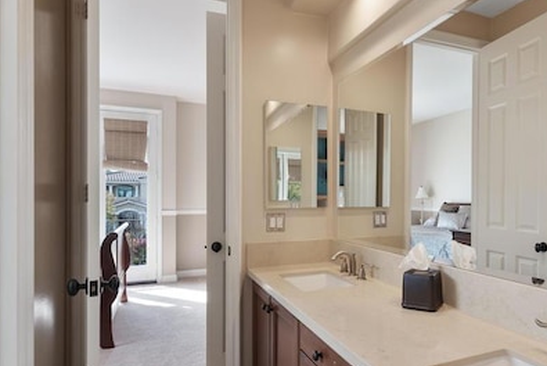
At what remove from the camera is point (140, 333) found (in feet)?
12.3

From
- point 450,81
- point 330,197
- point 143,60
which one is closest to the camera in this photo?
point 450,81

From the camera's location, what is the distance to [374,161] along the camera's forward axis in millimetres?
2262

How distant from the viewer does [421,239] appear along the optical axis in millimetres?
1760

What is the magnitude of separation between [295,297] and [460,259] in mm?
741

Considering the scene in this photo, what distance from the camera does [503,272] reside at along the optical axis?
126 cm

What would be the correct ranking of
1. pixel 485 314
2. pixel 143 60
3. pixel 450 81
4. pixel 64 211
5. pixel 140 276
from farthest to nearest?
pixel 140 276, pixel 143 60, pixel 64 211, pixel 450 81, pixel 485 314

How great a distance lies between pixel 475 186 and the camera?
1413mm

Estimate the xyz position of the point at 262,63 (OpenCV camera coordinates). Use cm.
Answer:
(-5, -74, 247)

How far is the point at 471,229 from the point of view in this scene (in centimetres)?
142

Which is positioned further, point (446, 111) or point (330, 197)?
point (330, 197)

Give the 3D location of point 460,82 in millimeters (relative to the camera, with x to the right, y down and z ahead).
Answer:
(786, -421, 1524)

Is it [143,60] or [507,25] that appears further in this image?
[143,60]

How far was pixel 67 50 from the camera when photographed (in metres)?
2.16

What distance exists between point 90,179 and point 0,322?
0.53m

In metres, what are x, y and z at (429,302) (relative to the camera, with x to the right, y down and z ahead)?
(0.62, 0.48, 1.42)

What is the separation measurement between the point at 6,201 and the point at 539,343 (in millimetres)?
1653

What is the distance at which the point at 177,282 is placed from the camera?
19.7ft

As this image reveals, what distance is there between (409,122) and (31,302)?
1730 millimetres

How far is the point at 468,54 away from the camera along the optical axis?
4.84 feet

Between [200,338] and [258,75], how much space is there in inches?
93.4

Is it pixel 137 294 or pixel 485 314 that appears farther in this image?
pixel 137 294

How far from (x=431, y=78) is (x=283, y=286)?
1243mm
